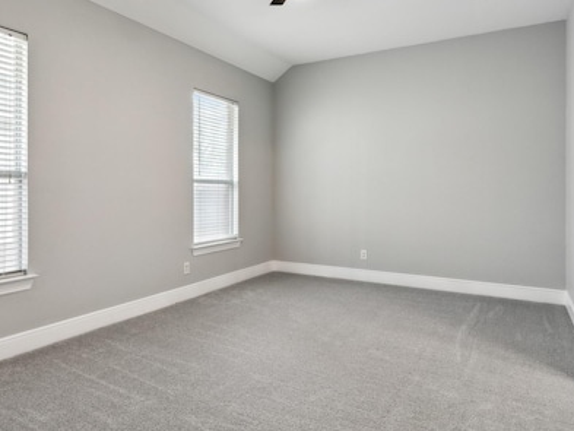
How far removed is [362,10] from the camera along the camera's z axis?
406cm

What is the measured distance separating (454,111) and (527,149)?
86 centimetres

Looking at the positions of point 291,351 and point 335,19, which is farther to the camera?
point 335,19

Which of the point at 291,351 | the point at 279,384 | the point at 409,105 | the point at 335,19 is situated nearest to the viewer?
the point at 279,384

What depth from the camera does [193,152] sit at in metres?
4.60

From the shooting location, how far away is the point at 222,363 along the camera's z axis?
116 inches

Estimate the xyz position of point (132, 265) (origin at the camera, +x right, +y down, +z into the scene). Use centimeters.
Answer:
(-145, 45, 389)

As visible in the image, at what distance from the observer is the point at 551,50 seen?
442cm

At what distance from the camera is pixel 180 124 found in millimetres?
4370

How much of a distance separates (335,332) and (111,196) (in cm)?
226

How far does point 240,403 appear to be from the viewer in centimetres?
241

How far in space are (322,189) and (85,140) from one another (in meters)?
3.22

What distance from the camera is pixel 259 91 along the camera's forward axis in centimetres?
566

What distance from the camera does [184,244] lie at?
14.8ft

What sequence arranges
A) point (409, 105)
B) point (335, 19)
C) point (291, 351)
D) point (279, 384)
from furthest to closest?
point (409, 105) > point (335, 19) > point (291, 351) > point (279, 384)

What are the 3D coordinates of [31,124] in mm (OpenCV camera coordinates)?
(-1894, -673, 2975)

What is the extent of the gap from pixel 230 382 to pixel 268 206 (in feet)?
11.5

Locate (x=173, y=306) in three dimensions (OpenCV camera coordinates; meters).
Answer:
(-1.16, 0.90, 4.27)

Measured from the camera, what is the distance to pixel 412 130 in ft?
16.8

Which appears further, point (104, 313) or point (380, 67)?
point (380, 67)

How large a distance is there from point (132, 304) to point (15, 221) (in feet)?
4.33

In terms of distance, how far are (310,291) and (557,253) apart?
2624 millimetres
